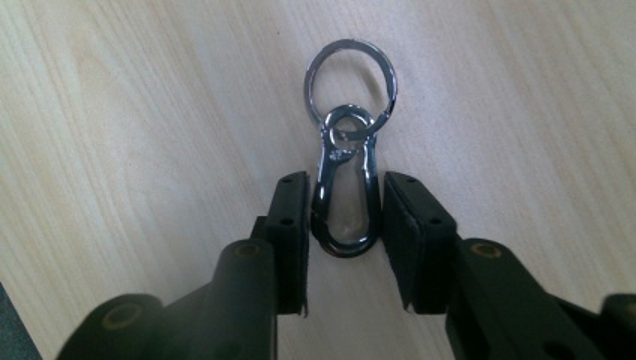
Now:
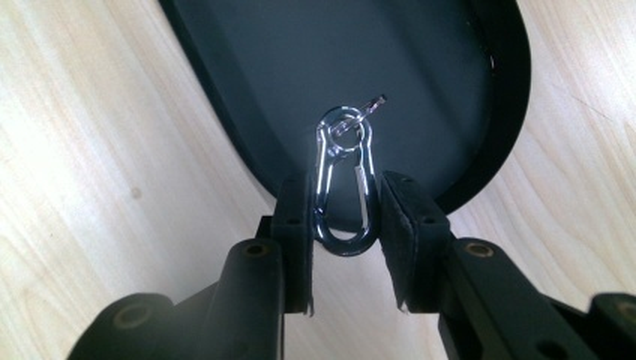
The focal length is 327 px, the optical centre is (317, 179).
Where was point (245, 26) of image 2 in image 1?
out of view
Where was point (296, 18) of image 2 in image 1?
out of view
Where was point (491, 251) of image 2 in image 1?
on the gripper
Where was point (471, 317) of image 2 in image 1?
on the gripper
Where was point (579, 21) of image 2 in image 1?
out of view
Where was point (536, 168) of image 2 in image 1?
out of view
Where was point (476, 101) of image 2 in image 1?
out of view
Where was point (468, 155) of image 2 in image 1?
out of view
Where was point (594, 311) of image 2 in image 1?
on the gripper
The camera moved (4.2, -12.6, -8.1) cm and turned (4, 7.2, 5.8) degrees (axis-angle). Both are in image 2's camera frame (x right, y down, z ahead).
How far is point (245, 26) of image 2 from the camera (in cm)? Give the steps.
Same point in image 1: out of view, so can't triangulate
Estimated depth ≈ 18.0 cm
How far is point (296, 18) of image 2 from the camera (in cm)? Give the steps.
Same point in image 1: out of view, so can't triangulate
Estimated depth ≈ 18.1 cm
